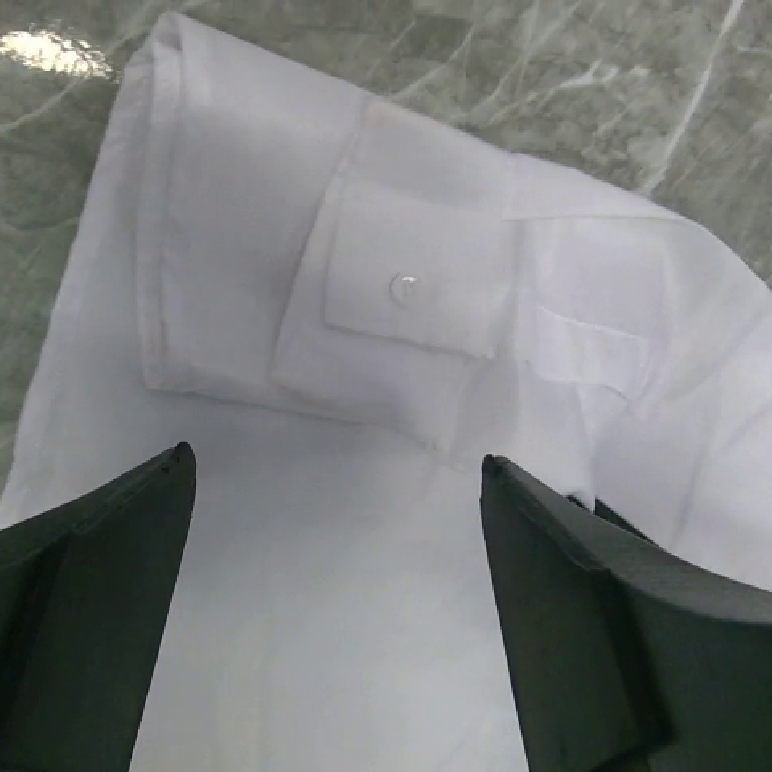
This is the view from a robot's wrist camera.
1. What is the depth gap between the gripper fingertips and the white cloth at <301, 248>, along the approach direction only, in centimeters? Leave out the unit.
8.7
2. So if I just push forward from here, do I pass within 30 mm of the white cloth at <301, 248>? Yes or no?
Yes
